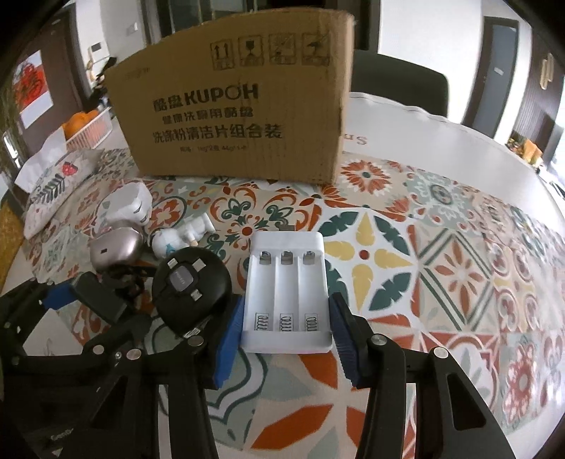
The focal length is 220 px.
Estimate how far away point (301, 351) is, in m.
0.106
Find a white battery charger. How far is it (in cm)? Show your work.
Pixel: (288, 282)
Opposite edges: (245, 291), (327, 292)
Size in pixels = √((327 - 245)² + (292 - 291)²) = 82 px
Physical size ≈ 4.8 cm
Distance = focal length × physical size / size in pixels = 220 × 4.8 / 82 = 12.9 cm
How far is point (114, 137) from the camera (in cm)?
36.8
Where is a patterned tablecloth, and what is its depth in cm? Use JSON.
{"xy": [441, 268], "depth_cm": 14.2}
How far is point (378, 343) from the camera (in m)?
0.072
